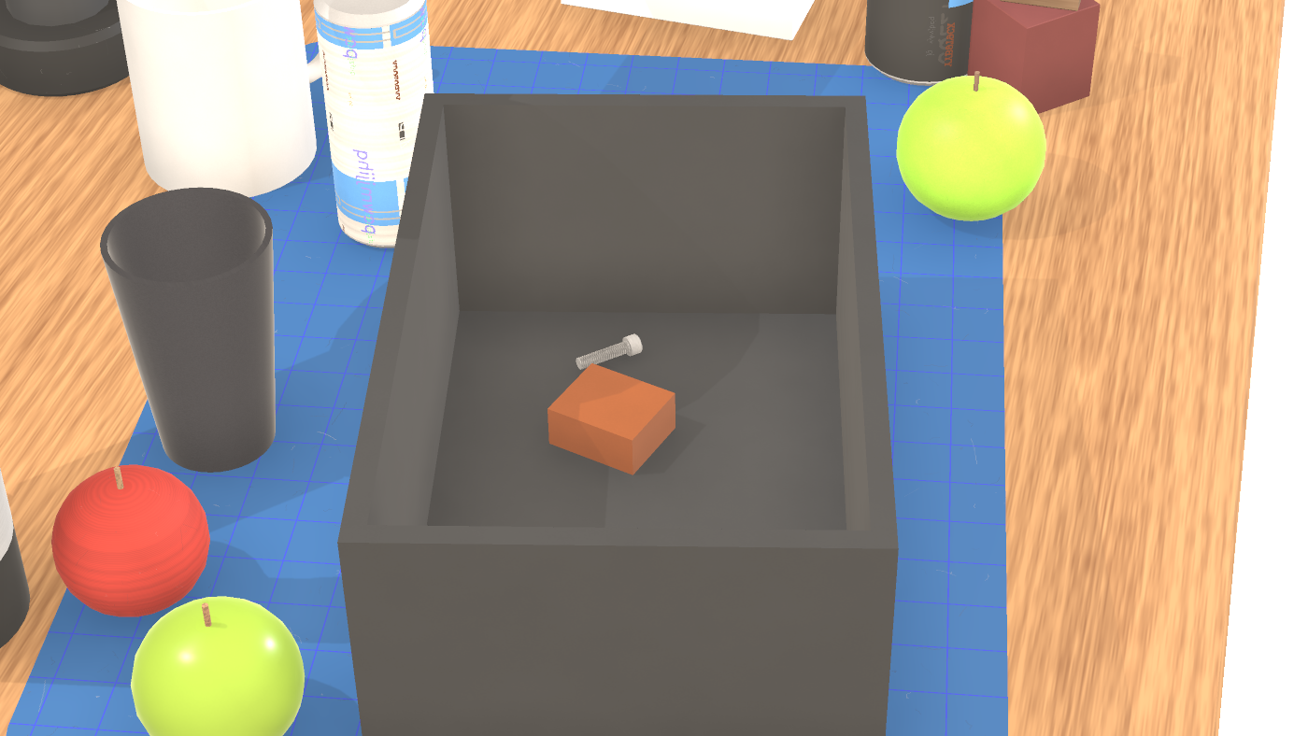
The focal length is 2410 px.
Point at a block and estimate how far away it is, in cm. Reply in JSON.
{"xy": [612, 418], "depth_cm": 106.4}
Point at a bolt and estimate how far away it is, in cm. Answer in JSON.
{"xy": [612, 351], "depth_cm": 112.4}
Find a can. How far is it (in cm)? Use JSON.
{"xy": [373, 106], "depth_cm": 115.0}
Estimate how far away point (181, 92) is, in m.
1.202
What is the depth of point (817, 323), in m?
1.149
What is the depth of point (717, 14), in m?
1.363
